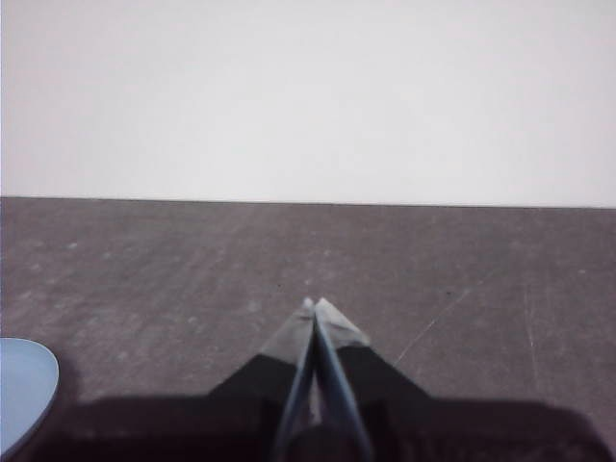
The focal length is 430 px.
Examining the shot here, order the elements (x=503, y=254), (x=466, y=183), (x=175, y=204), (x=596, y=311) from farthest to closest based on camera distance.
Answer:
(x=175, y=204)
(x=466, y=183)
(x=503, y=254)
(x=596, y=311)

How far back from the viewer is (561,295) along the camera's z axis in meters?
0.552

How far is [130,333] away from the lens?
518 millimetres

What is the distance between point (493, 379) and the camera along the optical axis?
1.415 feet

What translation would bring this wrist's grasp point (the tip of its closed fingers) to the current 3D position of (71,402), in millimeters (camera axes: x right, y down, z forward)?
(-240, 145, 295)

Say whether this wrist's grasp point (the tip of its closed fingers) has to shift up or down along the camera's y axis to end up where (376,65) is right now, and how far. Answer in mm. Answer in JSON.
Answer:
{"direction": "up", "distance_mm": 303}

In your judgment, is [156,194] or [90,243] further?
[156,194]

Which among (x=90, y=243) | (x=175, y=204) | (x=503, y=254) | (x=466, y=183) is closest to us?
(x=503, y=254)

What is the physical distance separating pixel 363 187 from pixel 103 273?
1.544ft

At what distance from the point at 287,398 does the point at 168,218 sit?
0.781 metres

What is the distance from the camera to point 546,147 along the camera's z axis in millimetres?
754

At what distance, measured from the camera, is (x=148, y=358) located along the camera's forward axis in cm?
47.9

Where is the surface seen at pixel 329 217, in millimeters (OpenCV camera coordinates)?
(26, -23, 796)

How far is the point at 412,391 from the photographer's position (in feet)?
0.274

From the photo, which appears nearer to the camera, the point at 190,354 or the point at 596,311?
the point at 190,354

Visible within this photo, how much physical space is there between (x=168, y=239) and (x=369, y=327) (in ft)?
1.304

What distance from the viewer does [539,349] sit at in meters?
0.466

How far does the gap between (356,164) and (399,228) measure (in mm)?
157

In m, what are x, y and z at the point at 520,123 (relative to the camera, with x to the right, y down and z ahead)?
(0.348, -0.181, 0.742)

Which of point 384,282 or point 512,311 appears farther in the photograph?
point 384,282

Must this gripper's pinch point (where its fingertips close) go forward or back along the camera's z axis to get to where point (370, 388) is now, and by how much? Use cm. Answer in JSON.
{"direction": "back", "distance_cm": 5.2}

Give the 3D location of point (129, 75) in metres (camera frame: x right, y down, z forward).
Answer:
(-0.342, -0.284, 0.802)

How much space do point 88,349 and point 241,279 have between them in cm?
20.5

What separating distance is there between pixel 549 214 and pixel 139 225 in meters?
0.731

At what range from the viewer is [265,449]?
0.201ft

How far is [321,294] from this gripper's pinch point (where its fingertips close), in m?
0.446

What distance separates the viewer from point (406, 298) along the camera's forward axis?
558mm
